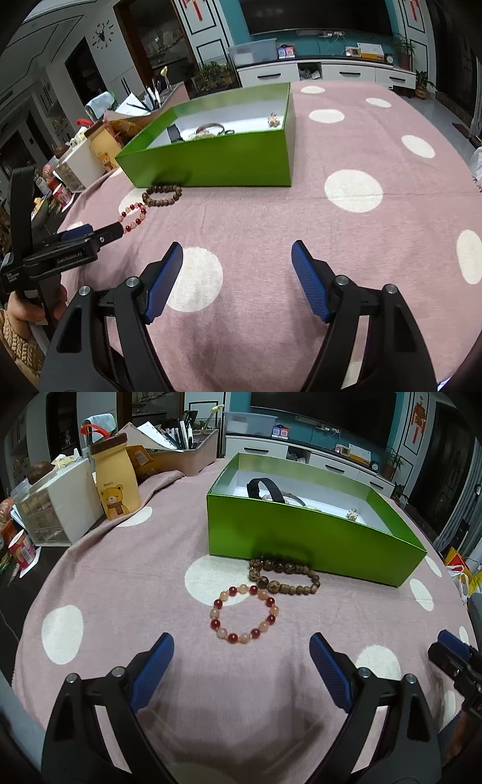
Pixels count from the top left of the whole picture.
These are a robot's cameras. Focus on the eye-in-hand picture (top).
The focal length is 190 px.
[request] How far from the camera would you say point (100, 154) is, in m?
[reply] 0.375 m.
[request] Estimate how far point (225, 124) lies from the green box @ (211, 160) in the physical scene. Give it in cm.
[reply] roughly 20.4 cm
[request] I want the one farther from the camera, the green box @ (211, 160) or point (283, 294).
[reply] The green box @ (211, 160) is the farther one.
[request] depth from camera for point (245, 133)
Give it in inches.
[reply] Around 6.8 in.
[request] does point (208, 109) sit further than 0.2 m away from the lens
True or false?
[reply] True
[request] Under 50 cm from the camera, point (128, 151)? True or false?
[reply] True
